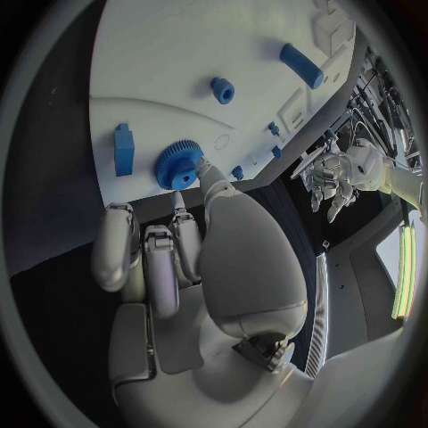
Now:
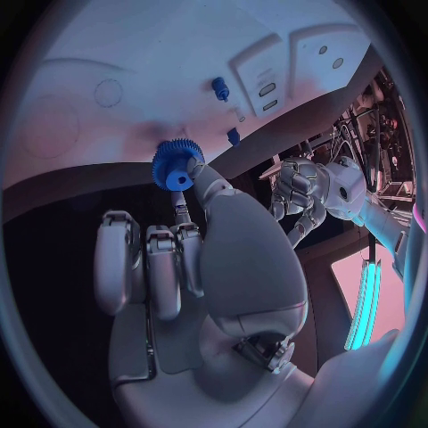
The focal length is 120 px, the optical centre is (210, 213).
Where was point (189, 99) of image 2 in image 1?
[256, 138]
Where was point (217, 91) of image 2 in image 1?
[273, 131]
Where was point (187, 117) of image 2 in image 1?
[253, 148]
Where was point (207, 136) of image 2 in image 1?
[260, 157]
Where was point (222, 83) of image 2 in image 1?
[274, 125]
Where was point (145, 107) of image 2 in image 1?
[235, 148]
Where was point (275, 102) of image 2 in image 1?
[302, 120]
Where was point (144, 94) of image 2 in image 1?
[237, 141]
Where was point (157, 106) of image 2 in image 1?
[240, 146]
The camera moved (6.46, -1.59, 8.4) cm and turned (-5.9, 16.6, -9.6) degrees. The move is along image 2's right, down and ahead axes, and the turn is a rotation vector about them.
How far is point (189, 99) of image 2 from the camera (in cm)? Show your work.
In image 1: (256, 138)
Lens distortion: too large to triangulate
Depth by eye ≈ 10.2 cm
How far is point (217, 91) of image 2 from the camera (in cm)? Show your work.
In image 1: (273, 131)
Lens distortion: too large to triangulate
Depth by eye ≈ 9.3 cm
